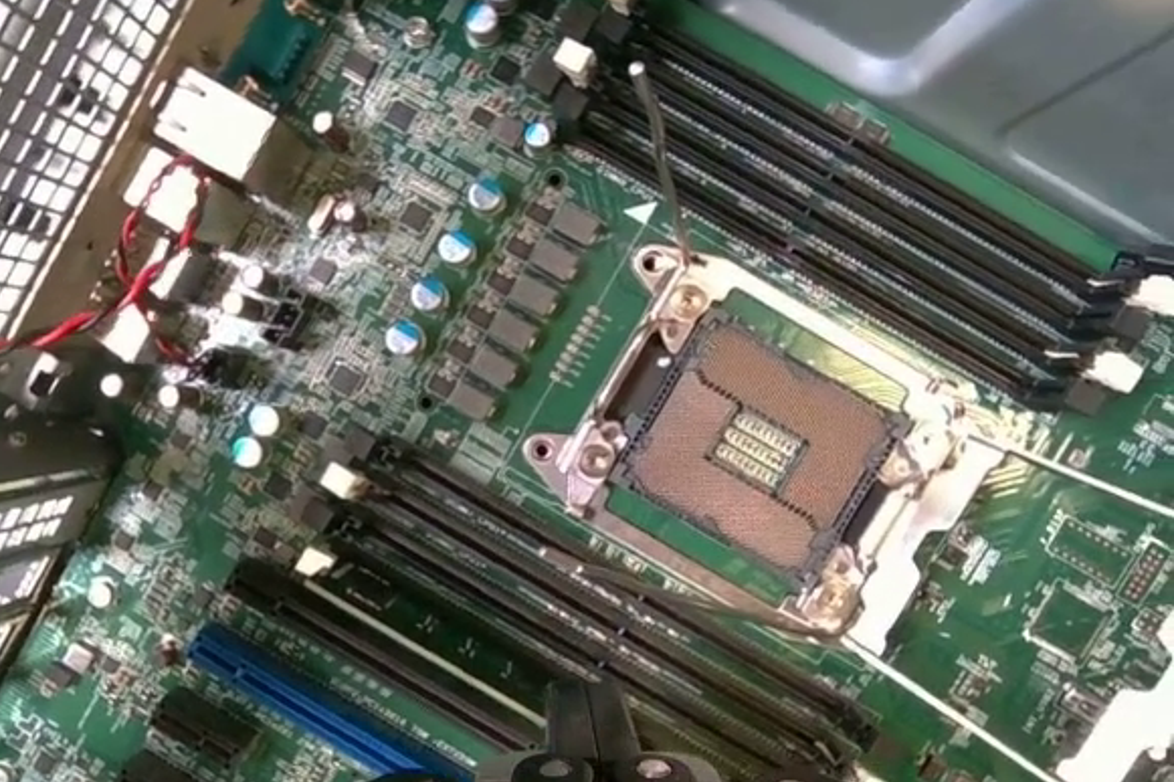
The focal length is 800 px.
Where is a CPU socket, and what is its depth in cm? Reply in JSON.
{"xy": [750, 447], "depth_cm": 20.5}
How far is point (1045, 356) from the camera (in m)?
0.197
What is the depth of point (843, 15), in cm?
18.4
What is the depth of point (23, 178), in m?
0.156
